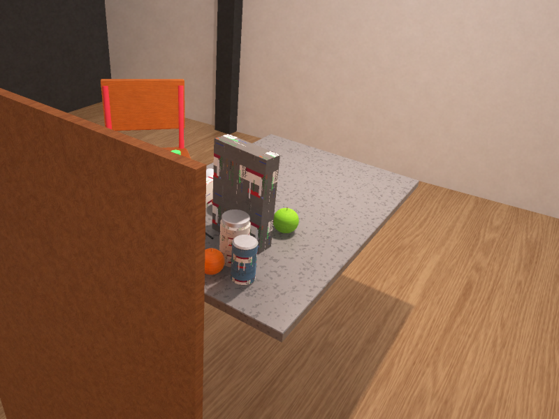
Camera-to-point (215, 186) range in metres?

1.39

How far back from the lens is point (275, 219) in metres?

1.46

Where along the depth axis is the can located at (244, 260), counting from the camera in metres?

1.21

Calculate the distance from the box located at (245, 185) to the can located at (244, 260). Report lengths in metres.

0.22

How far does the camera sit from the box located at (245, 185) in metres?

1.31

